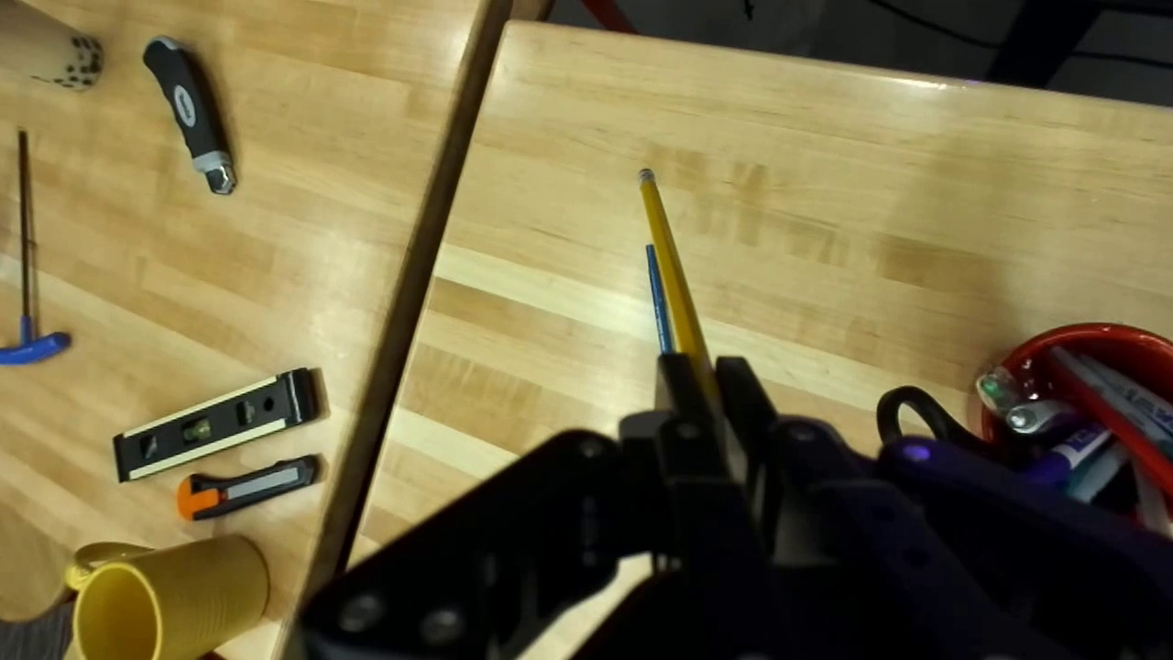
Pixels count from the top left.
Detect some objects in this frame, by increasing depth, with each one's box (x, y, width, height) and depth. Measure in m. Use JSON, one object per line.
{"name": "purple marker", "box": [1021, 424, 91, 62], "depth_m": 0.281}
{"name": "red bowl", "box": [981, 324, 192, 170], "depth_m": 0.297}
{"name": "red pen", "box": [1044, 346, 129, 149], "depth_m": 0.313}
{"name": "yellow mug", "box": [65, 535, 204, 125], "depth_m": 0.484}
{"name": "orange black box cutter", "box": [177, 455, 142, 66], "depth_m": 0.563}
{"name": "black gray utility knife", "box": [143, 36, 93, 158], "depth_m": 0.579}
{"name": "blue handle hex key", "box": [0, 130, 71, 236], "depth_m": 0.644}

